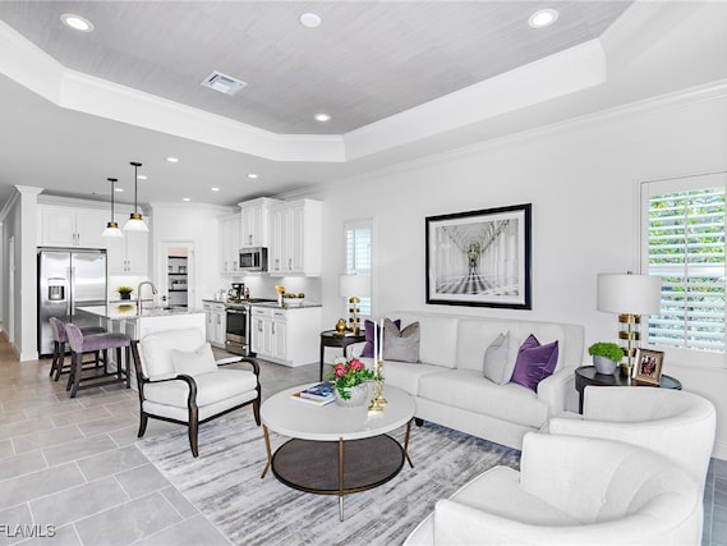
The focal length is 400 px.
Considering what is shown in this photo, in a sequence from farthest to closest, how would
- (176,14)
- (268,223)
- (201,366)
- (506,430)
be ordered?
(268,223)
(201,366)
(506,430)
(176,14)

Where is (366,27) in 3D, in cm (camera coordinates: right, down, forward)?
(2, -163, 269)

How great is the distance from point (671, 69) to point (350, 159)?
3113 mm

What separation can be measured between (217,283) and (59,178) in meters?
3.13

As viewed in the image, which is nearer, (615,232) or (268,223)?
(615,232)

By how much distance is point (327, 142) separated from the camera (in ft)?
16.0

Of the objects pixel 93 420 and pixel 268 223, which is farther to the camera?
pixel 268 223

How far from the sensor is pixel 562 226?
12.2ft

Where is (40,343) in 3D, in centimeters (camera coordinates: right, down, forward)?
(-534, 116, 688)

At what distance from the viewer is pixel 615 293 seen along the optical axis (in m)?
2.77

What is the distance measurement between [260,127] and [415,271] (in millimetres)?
2460

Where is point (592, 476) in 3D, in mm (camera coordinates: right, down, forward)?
(893, 792, 1551)

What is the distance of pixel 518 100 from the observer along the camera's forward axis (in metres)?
3.33

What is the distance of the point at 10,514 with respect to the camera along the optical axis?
2417 millimetres

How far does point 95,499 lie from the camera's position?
8.43ft

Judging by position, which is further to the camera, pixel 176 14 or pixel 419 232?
pixel 419 232

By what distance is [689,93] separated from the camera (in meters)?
2.99

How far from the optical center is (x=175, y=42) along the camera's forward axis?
2.89 m

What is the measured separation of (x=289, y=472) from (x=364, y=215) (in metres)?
3.71

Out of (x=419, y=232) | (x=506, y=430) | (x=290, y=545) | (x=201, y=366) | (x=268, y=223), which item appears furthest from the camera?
(x=268, y=223)

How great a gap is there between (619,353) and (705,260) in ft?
3.20

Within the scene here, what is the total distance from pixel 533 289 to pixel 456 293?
0.86 metres

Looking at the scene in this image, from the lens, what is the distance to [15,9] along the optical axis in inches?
101
